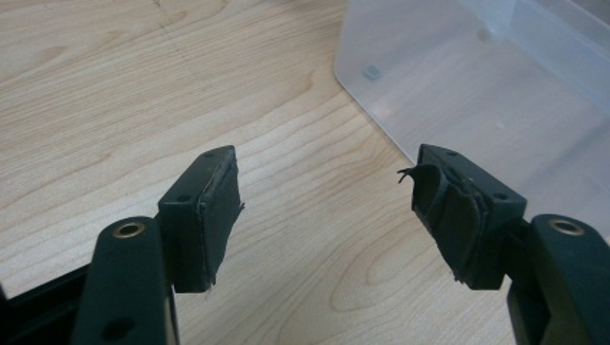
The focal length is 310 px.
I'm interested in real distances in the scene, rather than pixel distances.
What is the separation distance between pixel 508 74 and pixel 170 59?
19.3cm

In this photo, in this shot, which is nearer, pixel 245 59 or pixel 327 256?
pixel 327 256

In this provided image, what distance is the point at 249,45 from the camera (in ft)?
0.725

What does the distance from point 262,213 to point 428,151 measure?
0.091 meters

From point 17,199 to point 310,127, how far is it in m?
0.155

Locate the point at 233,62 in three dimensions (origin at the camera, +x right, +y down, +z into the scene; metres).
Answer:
(-0.048, -0.075, 0.212)

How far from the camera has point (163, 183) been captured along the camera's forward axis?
0.164m

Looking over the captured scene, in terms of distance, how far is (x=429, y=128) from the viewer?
0.164m

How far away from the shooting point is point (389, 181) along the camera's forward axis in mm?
178

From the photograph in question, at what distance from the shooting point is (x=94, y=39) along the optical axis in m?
0.209

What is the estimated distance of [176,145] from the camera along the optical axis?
0.176m

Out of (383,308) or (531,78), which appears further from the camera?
(383,308)

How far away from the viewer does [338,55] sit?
200 mm

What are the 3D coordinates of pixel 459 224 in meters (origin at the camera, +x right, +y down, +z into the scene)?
(0.041, 0.014, 0.082)

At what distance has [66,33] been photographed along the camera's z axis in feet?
0.686

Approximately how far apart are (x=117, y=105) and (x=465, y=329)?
22.2 centimetres

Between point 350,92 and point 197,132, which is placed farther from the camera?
point 350,92
